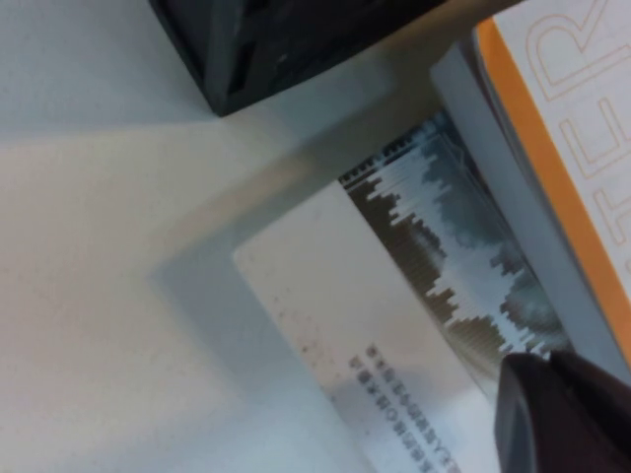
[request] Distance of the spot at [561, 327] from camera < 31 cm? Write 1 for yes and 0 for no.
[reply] 1
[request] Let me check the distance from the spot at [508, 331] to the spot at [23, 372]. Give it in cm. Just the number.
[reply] 11.0
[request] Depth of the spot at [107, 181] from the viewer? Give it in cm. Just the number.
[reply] 13.9
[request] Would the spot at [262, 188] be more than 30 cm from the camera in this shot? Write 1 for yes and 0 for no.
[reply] 0
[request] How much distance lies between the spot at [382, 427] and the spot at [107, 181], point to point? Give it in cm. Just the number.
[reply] 8.5
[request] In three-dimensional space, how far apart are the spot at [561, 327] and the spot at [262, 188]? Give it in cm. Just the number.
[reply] 7.9
